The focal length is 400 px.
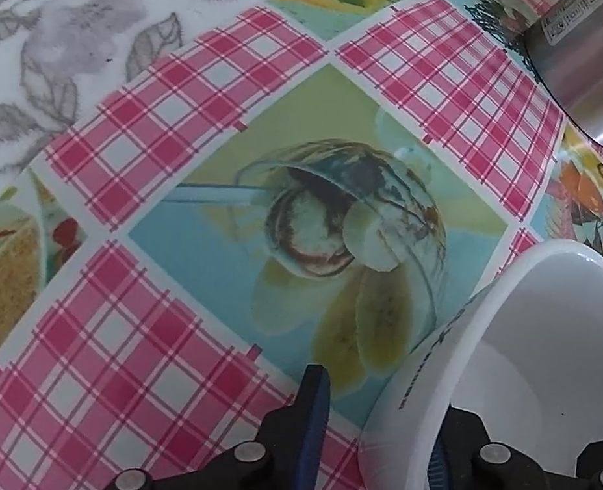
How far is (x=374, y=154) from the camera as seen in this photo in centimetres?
16.0

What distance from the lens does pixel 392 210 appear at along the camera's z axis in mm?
153

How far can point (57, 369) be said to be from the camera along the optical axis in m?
0.105

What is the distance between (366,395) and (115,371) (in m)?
0.083

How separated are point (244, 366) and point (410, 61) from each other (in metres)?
0.165

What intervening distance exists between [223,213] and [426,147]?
3.72 inches

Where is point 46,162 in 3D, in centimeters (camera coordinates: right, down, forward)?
(-9.6, -3.2, 12.4)

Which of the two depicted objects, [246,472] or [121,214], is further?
[121,214]

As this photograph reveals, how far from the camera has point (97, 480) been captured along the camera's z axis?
3.81 inches

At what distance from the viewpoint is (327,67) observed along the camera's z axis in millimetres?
169

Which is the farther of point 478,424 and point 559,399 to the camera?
point 559,399

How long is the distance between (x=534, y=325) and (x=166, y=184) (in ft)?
0.456

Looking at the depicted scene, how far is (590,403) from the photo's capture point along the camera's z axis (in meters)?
0.112

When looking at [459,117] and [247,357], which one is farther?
[459,117]

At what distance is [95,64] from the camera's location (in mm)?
141

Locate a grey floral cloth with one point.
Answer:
[6,10]

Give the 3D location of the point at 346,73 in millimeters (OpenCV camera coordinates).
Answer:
(18, -79, 171)

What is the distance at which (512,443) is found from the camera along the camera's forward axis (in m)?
0.130
